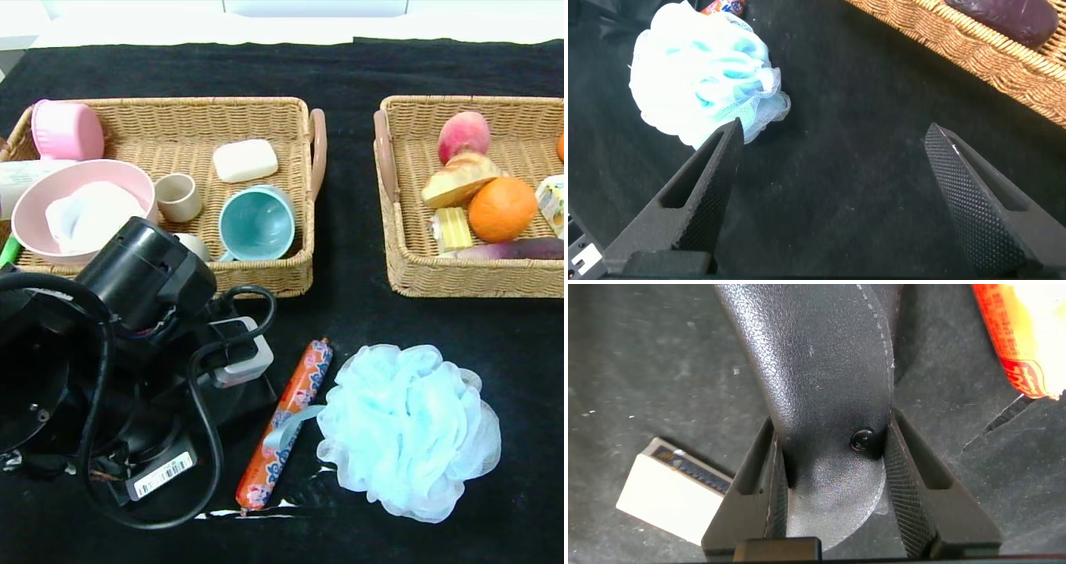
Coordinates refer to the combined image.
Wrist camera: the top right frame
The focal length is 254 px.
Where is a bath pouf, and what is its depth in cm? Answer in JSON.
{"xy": [699, 75], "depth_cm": 20.5}
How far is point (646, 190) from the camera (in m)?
0.334
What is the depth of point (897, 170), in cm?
25.3
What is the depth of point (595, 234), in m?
0.365
